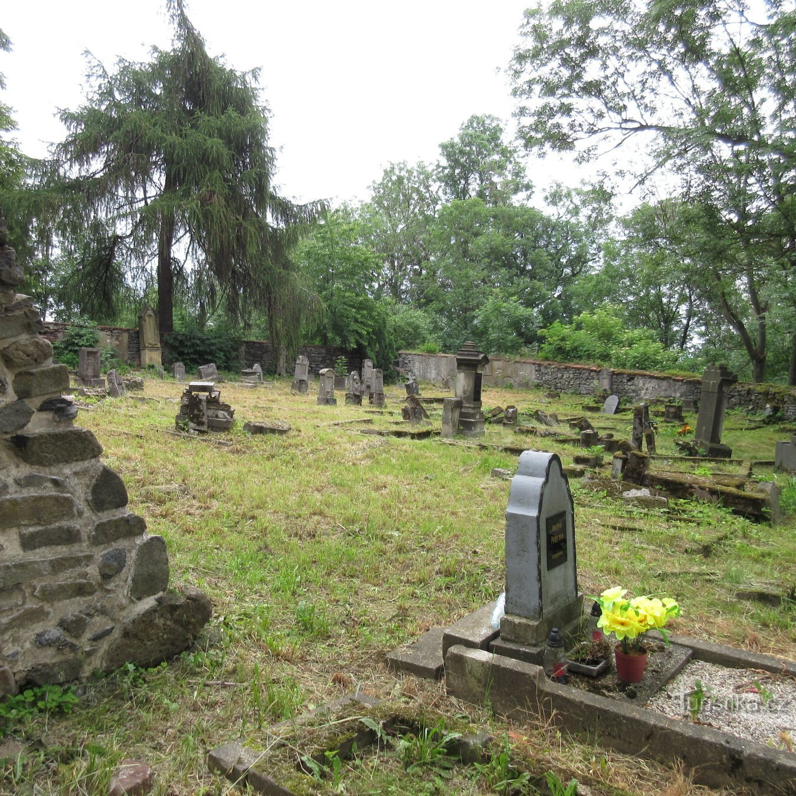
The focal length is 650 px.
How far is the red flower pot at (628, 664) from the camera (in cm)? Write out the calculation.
Edges: (619, 646), (619, 680)
Real size ≈ 16.6 cm
Apparent size = 680 − 646 = 34 px
Distance = focal length × real size / apparent size = 650 × 16.6 / 34 = 317.4 cm
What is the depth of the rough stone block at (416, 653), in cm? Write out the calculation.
Edges: (385, 657), (442, 657)
Real size ≈ 31.1 cm
Apparent size = 442 − 385 = 57 px
Distance = focal length × real size / apparent size = 650 × 31.1 / 57 = 354.6 cm
